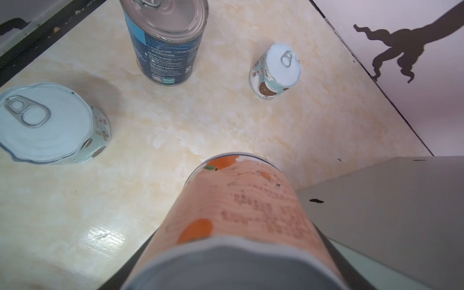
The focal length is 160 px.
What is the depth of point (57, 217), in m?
0.194
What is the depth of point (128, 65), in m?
0.241
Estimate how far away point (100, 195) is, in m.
0.212
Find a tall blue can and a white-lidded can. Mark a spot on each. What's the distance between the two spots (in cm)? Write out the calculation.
Tall blue can: pixel (166, 24), depth ≈ 16.4 cm
White-lidded can: pixel (54, 130), depth ≈ 15.6 cm
Offset across the image ≈ 14.5 cm
Depth offset = 16.4 − 15.6 = 0.8 cm
Straight-line distance = √(offset across the image² + depth offset²) = √(14.5² + 0.8²) = 14.5 cm
